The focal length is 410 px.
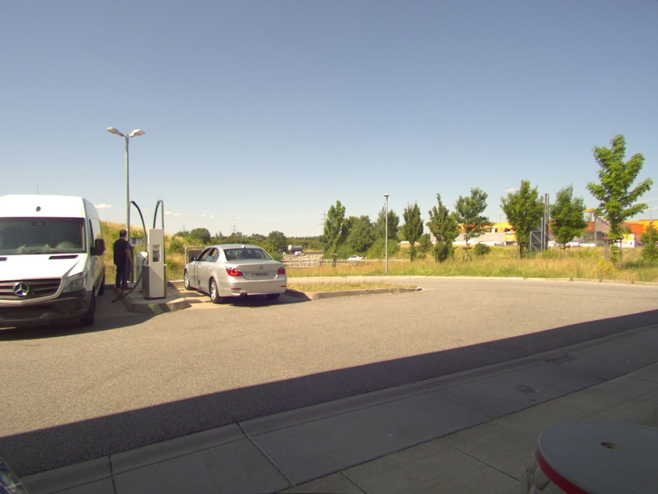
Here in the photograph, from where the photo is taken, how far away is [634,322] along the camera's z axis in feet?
24.7

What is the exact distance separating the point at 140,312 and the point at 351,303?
486 centimetres

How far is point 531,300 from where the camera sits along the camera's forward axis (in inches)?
426

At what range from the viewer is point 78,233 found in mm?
8655

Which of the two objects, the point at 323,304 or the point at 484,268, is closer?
the point at 323,304

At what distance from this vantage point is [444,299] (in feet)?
35.6

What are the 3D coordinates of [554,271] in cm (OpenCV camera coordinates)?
(1114, 118, 2099)

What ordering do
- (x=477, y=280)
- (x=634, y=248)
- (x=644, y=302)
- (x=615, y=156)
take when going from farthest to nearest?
(x=634, y=248), (x=615, y=156), (x=477, y=280), (x=644, y=302)

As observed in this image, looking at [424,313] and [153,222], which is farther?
[153,222]

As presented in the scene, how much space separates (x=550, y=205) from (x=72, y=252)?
3171 cm

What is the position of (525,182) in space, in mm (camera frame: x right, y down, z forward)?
(12726, -4053, 27521)

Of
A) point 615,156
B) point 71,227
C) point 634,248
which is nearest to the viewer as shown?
point 71,227

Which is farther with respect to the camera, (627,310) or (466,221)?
(466,221)

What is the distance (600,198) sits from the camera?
21338mm

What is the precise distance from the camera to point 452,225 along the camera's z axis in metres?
30.1

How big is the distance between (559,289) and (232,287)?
10602mm

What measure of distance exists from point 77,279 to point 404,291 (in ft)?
30.0

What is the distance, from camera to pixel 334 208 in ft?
106

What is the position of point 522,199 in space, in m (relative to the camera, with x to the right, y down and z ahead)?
(12.42, -3.00, 27.22)

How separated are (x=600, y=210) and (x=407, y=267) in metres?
10.7

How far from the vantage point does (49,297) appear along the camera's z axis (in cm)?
662

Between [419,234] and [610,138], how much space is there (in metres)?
17.3

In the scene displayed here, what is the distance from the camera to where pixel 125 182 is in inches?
547
